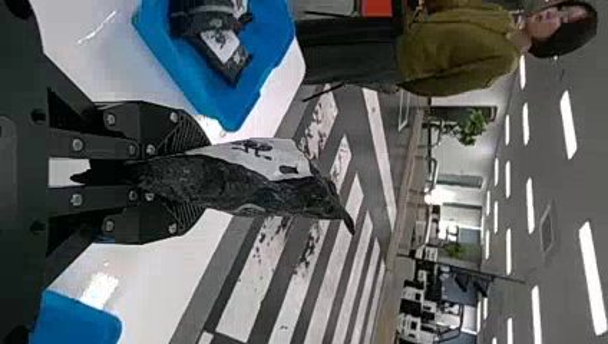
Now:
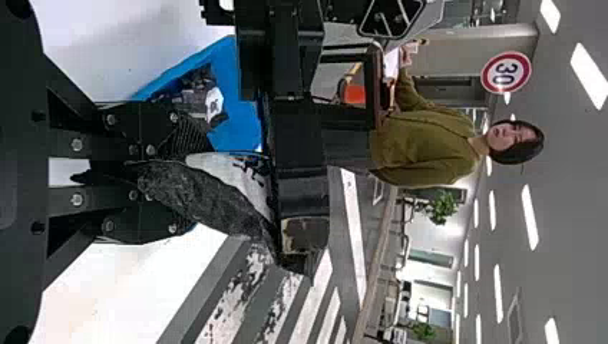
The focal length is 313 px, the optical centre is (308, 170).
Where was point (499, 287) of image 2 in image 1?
[531, 199]
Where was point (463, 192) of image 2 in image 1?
[493, 110]
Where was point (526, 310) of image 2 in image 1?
[560, 218]
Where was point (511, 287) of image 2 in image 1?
[543, 199]
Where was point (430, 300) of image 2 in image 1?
[460, 220]
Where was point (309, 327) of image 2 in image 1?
[345, 251]
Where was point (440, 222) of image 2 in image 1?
[469, 143]
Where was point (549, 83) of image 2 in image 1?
out of view
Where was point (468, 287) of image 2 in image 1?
[498, 204]
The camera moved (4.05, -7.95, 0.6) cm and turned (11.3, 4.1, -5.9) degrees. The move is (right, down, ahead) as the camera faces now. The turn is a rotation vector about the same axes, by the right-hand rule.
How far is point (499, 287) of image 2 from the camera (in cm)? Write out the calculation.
Same point in image 1: (531, 199)
Lens distortion: small
With the camera's turn undone = (531, 199) rotated by (-11.3, -4.1, 5.9) degrees = (501, 282)
Parallax in y = 282 − 287 = -5 px, too small to triangulate
Depth ≈ 573.8 cm
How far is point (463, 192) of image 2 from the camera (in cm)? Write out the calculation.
Same point in image 1: (493, 110)
Lens distortion: small
With the camera's turn undone = (493, 110) rotated by (-11.3, -4.1, 5.9) degrees = (464, 191)
Parallax in x = 464 − 463 = 1 px, too small to triangulate
Depth ≈ 820.4 cm
